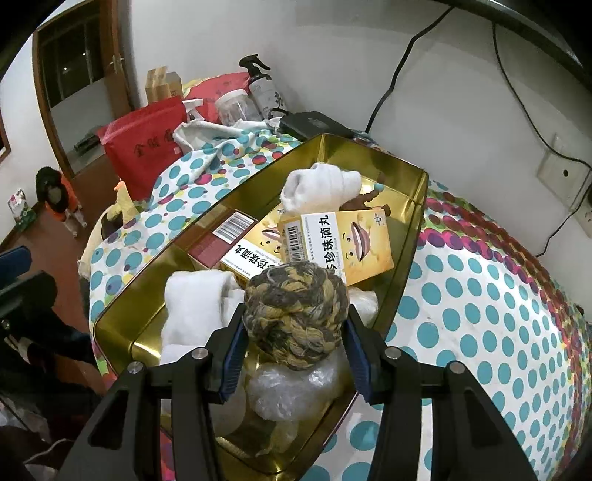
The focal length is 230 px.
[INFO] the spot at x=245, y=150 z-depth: 35.5 cm.
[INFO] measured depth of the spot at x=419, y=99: 26.9 cm.
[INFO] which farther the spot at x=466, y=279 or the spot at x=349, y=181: The spot at x=466, y=279.
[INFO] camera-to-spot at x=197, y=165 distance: 31.1 cm.
